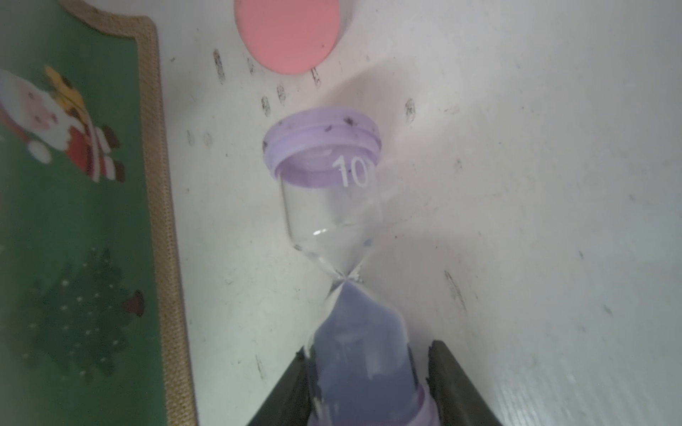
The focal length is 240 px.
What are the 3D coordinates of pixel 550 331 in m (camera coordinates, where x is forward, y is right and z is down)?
(0.088, 0.075, 0.039)

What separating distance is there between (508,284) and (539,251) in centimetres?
1.7

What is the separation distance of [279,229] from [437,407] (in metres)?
0.093

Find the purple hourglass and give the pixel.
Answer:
[342,258]

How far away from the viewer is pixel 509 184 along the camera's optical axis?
0.096 meters

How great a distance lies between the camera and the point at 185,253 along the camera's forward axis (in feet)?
0.436

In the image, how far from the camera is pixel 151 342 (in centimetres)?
12.3

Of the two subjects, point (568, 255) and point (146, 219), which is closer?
point (568, 255)

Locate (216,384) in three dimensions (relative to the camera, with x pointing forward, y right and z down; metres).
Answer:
(0.119, -0.065, 0.078)

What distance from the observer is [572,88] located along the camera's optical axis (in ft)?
0.309

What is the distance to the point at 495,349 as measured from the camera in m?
0.092

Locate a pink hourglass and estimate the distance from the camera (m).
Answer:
(287,33), 0.106 m

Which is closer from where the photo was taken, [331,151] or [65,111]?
[331,151]

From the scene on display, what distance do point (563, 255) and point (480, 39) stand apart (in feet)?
0.297

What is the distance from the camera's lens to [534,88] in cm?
9.8

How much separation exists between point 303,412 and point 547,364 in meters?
0.088

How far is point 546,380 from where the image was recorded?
0.284 feet

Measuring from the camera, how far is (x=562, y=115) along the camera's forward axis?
0.094 meters

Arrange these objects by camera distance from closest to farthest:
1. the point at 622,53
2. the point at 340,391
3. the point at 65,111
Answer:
the point at 340,391 < the point at 622,53 < the point at 65,111
